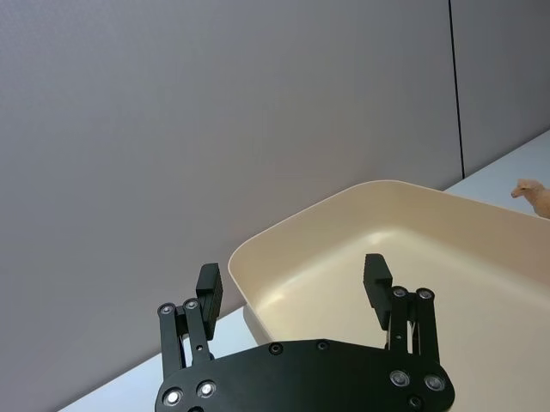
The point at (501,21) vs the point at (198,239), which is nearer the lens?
The point at (198,239).
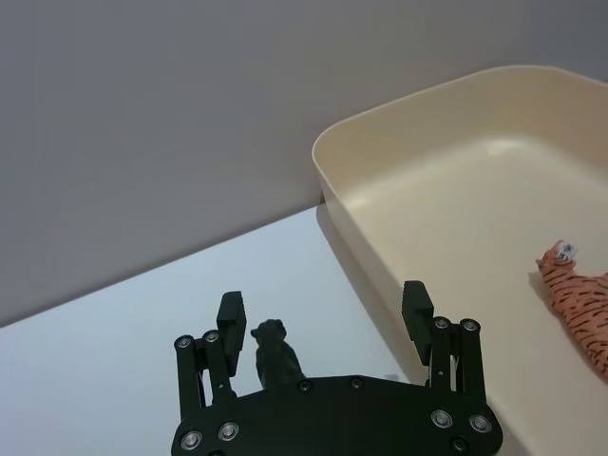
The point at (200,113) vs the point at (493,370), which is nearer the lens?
The point at (493,370).
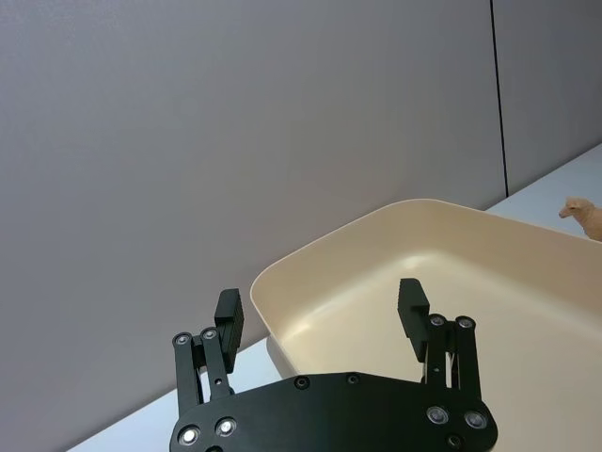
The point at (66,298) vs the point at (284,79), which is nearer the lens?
The point at (66,298).
